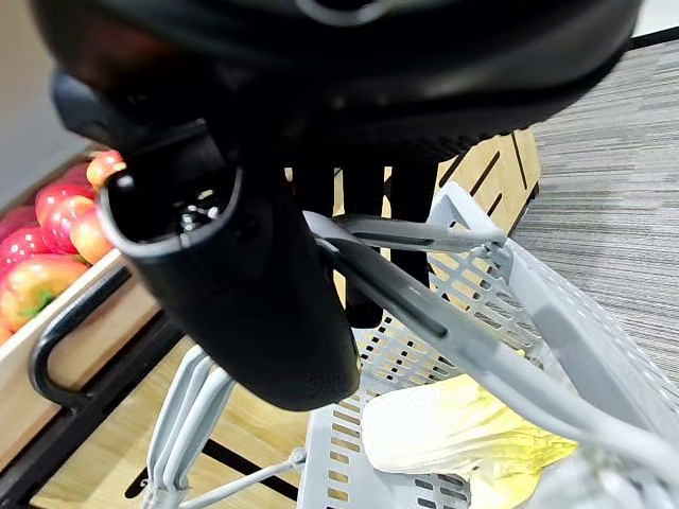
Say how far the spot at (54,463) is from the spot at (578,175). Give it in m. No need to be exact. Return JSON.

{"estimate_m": 1.23}

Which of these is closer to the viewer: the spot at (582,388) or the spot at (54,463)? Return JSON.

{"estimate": "spot at (582,388)"}

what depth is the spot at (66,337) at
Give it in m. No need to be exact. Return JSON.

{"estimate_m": 0.25}

